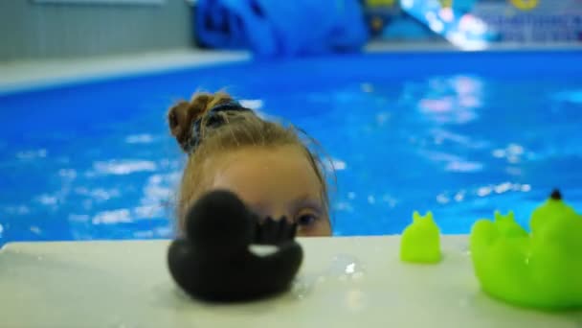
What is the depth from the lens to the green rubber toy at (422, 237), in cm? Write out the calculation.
Edges: (416, 211), (416, 262)
Physical size across the line of sight ~ 4.6 cm
Size in pixels = 262 - 211 = 51 px
Focal length ~ 750 px
Distance = focal length * physical size / size in pixels = 750 * 4.6 / 51 = 67.6 cm
